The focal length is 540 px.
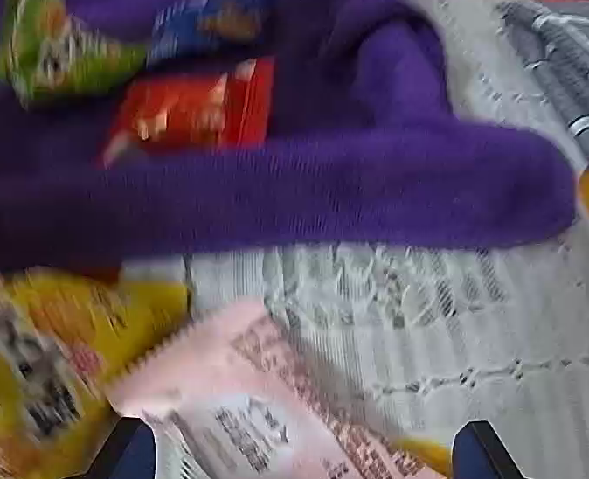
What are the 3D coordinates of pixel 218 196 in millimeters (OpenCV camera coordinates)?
(-22, -13, 154)

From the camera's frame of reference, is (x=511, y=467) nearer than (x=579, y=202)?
Yes

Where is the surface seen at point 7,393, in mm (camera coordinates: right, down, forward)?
(-65, 33, 106)

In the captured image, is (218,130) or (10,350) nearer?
(10,350)

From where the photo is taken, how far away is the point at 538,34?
20.5 centimetres

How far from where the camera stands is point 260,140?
17.6 centimetres

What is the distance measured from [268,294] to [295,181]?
0.036 meters

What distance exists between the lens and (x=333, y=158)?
0.148 meters

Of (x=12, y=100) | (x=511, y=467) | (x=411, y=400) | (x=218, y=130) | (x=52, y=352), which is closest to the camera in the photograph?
(x=511, y=467)

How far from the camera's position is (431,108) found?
0.499ft

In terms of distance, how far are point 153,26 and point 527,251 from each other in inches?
8.17

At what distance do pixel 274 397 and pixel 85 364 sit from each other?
0.049 meters

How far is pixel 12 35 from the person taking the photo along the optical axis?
0.661 feet

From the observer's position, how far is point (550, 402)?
0.444ft

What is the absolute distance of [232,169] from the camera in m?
0.149

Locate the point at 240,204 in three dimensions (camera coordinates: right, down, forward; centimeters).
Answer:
(-1.6, -1.0, 15.7)

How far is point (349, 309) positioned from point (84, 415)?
82 millimetres

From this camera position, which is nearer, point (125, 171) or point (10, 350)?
point (10, 350)

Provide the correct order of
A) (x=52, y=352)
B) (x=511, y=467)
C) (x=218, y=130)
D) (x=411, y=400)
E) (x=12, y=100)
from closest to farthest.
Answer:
(x=511, y=467) → (x=52, y=352) → (x=411, y=400) → (x=218, y=130) → (x=12, y=100)

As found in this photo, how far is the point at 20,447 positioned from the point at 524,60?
243mm

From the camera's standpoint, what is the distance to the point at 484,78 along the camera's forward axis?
0.720 feet

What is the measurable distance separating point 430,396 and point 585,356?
0.166ft

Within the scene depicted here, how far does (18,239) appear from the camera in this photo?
16.0 centimetres
